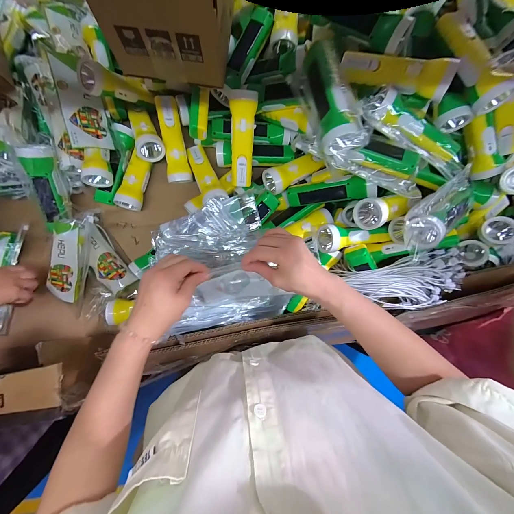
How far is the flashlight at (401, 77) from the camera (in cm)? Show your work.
Endpoints: (340, 68), (454, 75)
True size ≈ 18.1 cm
Apparent size = sqrt((454 - 340)^2 + (75 - 68)^2) = 114 px
Focal length ≈ 230 px
Depth = focal length * true size / apparent size = 230 * 18.1 / 114 = 36.5 cm
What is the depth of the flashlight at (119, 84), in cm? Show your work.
Endpoints: (76, 67), (154, 103)
True size ≈ 16.7 cm
Apparent size = sqrt((154 - 76)^2 + (103 - 67)^2) = 86 px
Depth = focal length * true size / apparent size = 230 * 16.7 / 86 = 44.7 cm
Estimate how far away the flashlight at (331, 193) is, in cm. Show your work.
Endpoints: (286, 197), (376, 185)
True size ≈ 17.9 cm
Apparent size = sqrt((376 - 286)^2 + (197 - 185)^2) = 91 px
Depth = focal length * true size / apparent size = 230 * 17.9 / 91 = 45.2 cm
